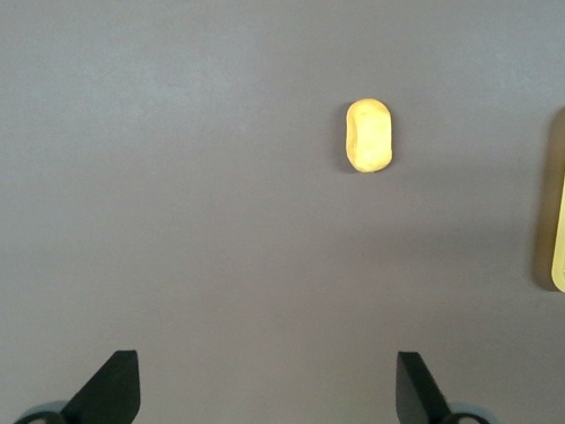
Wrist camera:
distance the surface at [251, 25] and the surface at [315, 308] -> 386 millimetres.
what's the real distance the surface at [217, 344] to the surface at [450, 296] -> 340 millimetres.
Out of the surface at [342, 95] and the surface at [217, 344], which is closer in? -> The surface at [342, 95].
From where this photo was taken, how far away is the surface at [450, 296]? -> 602 millimetres.
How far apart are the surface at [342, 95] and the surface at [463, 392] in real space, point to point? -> 460 millimetres.
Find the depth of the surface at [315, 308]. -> 620 millimetres.
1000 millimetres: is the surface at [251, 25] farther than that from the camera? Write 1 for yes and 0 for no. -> 0
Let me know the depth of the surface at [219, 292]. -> 625 millimetres.
